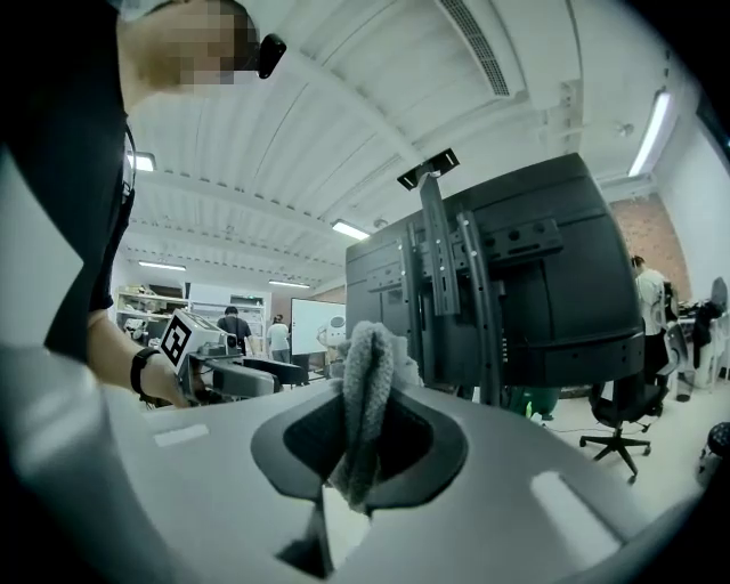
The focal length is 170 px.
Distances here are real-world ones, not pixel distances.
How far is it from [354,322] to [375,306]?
177 millimetres

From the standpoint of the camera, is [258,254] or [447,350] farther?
[258,254]

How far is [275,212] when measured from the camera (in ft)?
7.04

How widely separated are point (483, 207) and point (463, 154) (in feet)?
5.35

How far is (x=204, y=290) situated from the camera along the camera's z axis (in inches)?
142.32

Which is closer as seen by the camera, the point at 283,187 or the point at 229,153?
the point at 229,153

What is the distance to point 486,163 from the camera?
1.45 metres

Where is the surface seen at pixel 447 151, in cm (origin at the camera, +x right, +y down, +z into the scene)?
(30.7, -53.0, 50.4)

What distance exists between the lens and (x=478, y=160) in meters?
1.43

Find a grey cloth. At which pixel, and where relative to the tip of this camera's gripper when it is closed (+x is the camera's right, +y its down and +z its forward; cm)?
(365, 398), offset (0.7, 0.1, -2.7)

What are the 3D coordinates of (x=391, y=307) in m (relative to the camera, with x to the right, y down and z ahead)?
(0.112, 0.064, 0.734)

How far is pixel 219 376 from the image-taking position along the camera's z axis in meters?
0.13

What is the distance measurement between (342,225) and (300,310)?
150.3 centimetres

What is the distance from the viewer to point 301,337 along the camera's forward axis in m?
2.62

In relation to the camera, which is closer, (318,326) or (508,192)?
(508,192)

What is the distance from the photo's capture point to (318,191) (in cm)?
201.7

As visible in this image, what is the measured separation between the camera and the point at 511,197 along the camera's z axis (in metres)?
0.42

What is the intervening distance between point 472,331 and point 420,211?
54.0cm
